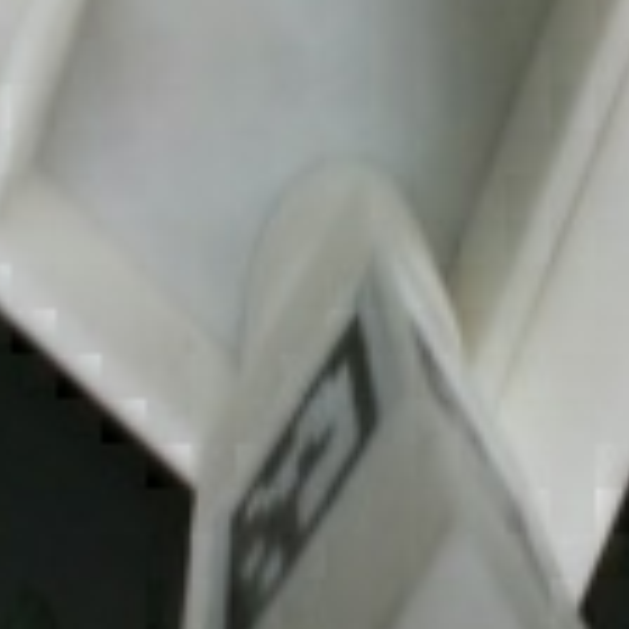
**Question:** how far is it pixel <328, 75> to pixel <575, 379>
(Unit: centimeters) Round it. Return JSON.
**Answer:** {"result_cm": 5}

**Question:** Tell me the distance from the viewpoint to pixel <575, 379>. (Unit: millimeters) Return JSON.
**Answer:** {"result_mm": 125}

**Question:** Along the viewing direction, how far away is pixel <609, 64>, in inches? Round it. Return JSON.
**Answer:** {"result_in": 5}

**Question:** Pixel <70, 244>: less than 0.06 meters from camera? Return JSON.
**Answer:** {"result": false}

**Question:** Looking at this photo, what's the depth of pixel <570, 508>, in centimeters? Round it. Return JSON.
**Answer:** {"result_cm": 13}

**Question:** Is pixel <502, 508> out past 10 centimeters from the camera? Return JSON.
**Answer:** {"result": false}

